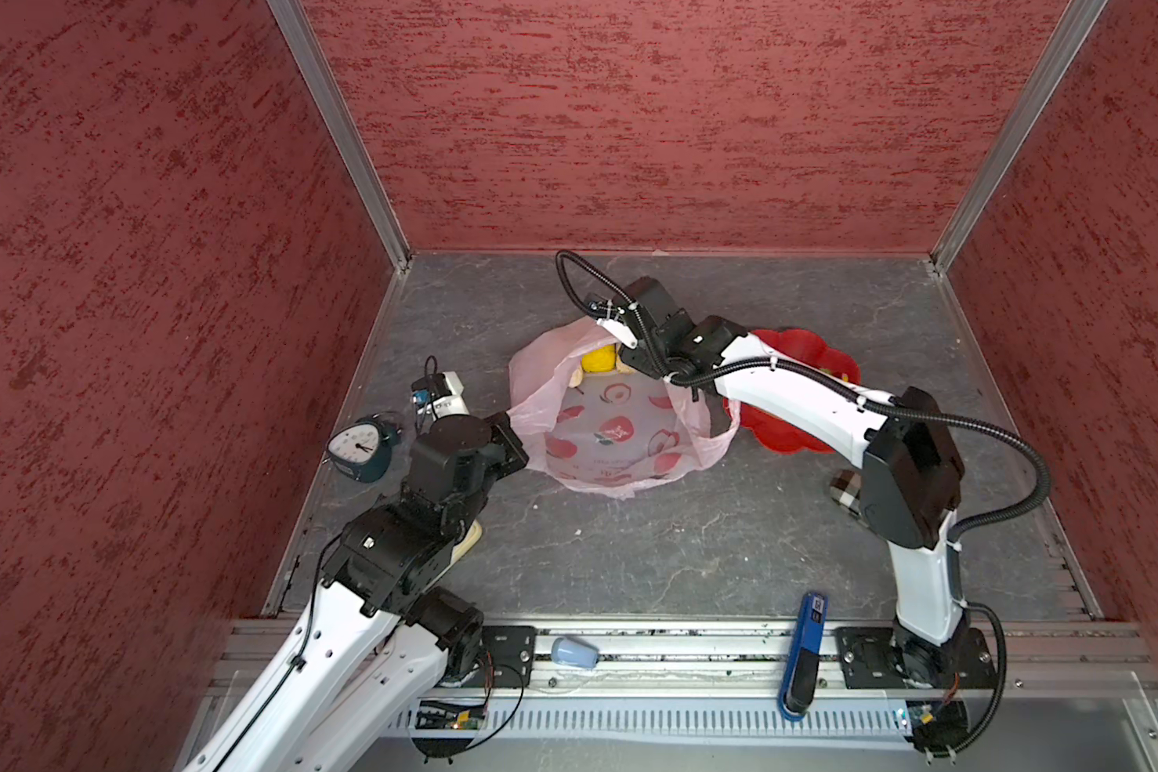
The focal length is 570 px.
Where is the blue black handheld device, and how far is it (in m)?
(815, 606), 0.767 m
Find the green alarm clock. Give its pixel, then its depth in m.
(356, 447), 0.897 m
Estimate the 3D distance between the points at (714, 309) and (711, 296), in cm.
3.9
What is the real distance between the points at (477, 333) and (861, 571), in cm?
77.9
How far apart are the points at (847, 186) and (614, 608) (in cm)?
86.8
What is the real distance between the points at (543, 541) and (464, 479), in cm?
37.2
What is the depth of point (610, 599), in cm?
80.6
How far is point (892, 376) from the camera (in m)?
1.048
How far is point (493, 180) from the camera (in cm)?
112.6
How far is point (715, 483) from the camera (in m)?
0.915
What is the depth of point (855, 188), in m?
1.135
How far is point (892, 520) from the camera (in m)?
0.527
